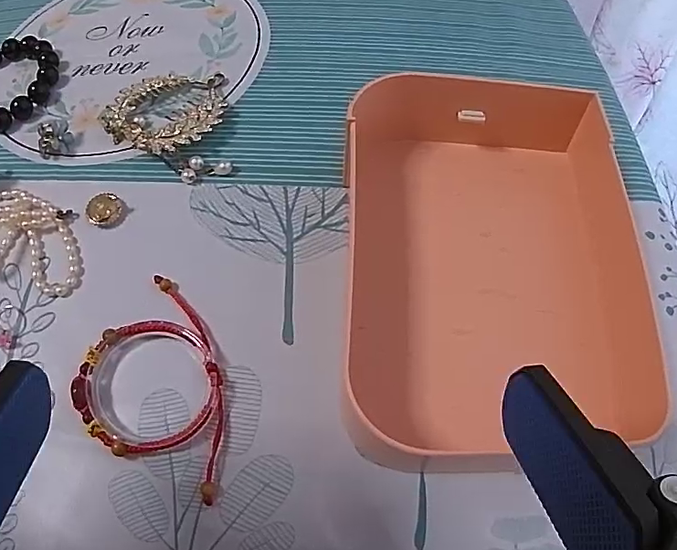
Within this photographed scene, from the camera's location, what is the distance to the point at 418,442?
0.260m

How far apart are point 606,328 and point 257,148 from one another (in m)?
0.234

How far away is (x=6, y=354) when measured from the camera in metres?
0.265

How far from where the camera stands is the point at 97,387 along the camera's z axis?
0.262 m

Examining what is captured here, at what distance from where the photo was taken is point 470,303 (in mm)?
291

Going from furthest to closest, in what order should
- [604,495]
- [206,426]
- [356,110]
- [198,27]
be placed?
[198,27]
[356,110]
[206,426]
[604,495]

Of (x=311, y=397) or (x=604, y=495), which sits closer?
(x=604, y=495)

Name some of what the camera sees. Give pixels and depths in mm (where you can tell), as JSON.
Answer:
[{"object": "empty peach box", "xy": [499, 268], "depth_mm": 302}, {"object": "red bracelet", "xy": [152, 386]}]

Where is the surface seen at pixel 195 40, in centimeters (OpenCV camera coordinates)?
(-10.9, -18.0, 39.4)

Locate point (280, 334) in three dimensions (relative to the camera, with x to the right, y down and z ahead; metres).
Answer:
(-0.029, 0.031, 0.284)

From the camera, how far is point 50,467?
23.9cm

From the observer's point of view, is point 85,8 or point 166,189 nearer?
point 166,189

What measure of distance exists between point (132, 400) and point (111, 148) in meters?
0.173

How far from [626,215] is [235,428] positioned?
0.224m

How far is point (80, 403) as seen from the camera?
25.2cm

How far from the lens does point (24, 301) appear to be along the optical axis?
0.924ft

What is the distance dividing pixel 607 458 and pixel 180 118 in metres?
0.337

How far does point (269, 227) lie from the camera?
12.40 inches
